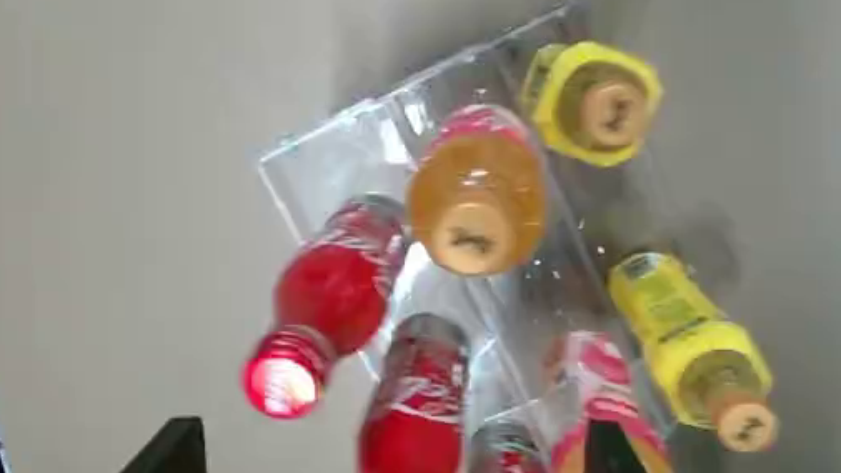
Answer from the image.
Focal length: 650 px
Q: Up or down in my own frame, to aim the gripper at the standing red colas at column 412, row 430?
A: To aim directly at the standing red colas at column 412, row 430, the end effector must shift, in its own frame, down.
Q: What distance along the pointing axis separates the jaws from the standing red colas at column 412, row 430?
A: To be level with the standing red colas at column 412, row 430, the gripper must still advance 13 cm.
